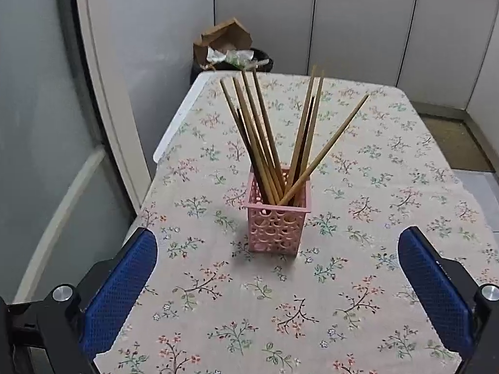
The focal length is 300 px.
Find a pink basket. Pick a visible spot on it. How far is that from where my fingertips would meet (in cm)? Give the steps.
Where the fingertips would meet: pixel (278, 226), depth ≈ 13.1 cm
Pink basket: pixel (275, 228), depth ≈ 36.3 cm
Ahead = object depth − fingertip depth = 36.3 − 13.1 = 23.2 cm
Right of the fingertips ≈ -0.5 cm
Down from the fingertips ≈ 6.4 cm
Straight-line distance = √(ahead² + right² + down²) = √(23.2² + (-0.5)² + 6.4²) = 24.1 cm
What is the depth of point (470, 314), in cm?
6.1
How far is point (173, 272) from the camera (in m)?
0.353
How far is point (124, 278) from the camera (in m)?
0.084
